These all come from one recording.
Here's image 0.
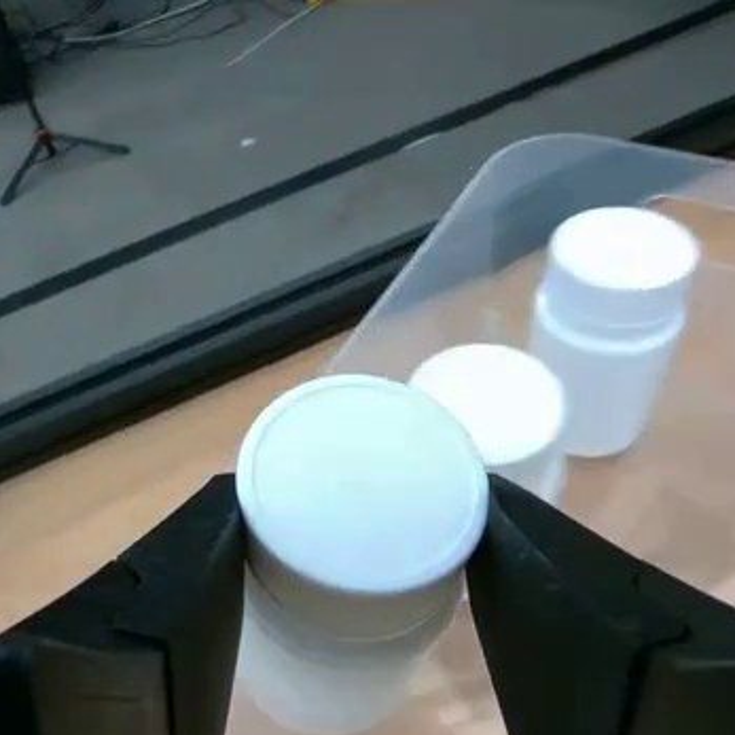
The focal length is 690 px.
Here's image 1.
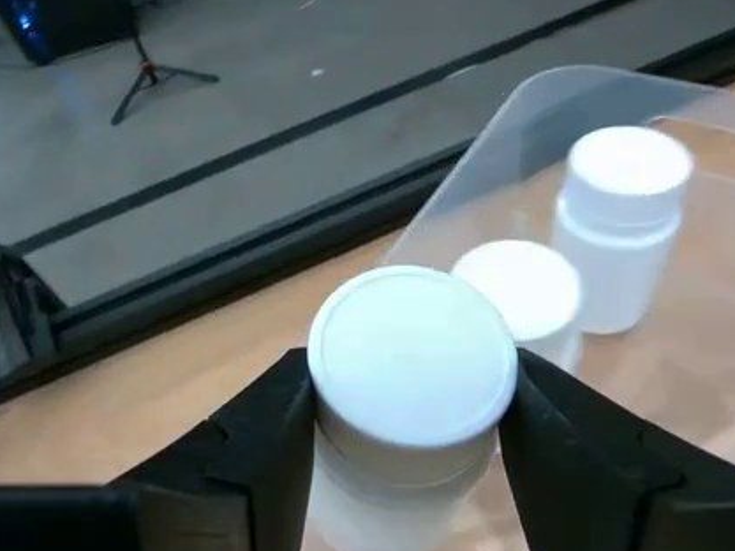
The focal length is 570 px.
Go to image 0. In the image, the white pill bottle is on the right.
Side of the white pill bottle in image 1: right.
